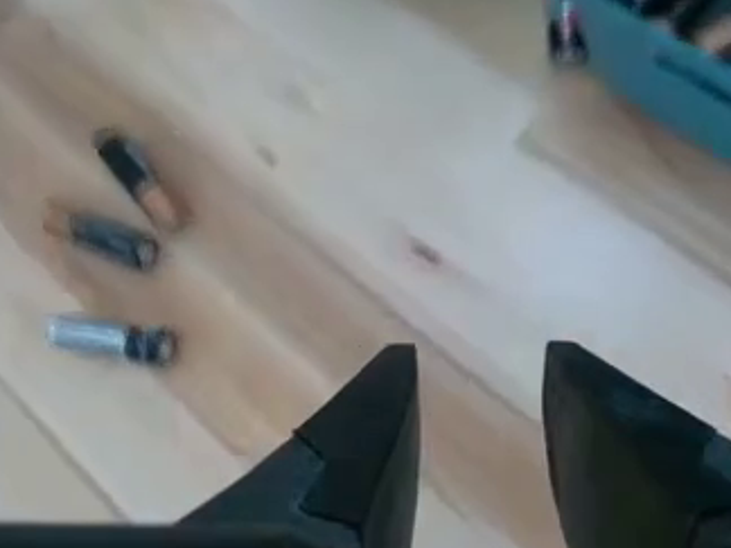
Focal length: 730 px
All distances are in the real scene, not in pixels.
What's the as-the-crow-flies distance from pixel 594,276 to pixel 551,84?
Approximately 3.0 inches.

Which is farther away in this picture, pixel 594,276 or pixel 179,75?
Pixel 179,75.

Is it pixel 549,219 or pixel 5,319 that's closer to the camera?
Pixel 549,219.

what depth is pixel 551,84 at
Approximately 10.6 inches.

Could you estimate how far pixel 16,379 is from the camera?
Approximately 12.0 inches.

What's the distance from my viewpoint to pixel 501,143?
Approximately 10.7 inches.

